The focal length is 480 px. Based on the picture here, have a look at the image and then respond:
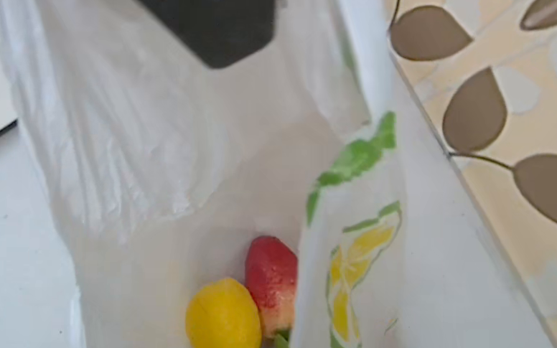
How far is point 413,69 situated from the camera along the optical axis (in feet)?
2.13

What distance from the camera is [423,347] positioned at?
49.1 cm

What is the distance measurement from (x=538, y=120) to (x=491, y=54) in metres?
0.08

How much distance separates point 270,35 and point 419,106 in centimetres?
57.1

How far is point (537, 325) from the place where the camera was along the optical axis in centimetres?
59.1

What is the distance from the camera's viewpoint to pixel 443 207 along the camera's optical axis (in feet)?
1.89

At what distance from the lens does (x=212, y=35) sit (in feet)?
0.29

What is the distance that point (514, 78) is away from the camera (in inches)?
22.49

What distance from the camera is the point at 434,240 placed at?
1.807ft

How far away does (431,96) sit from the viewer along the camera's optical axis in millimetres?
644

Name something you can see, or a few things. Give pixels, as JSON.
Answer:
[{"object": "yellow plastic pear", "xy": [225, 327]}, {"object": "plastic bag", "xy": [120, 133]}]

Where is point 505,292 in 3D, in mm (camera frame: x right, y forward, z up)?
(236, 583, -113)

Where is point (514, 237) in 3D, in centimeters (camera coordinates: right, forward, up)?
(26.6, 62.5, -6.2)
